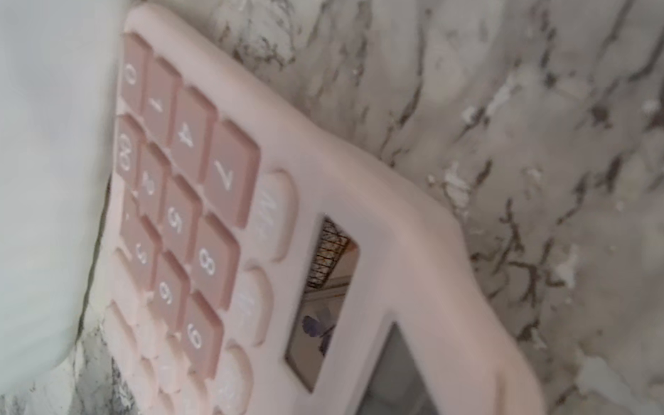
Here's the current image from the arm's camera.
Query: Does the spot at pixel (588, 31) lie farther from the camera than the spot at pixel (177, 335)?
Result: No
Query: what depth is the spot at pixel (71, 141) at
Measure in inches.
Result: 6.0 inches from the camera.
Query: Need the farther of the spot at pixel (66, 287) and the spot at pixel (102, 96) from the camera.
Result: The spot at pixel (66, 287) is more distant.
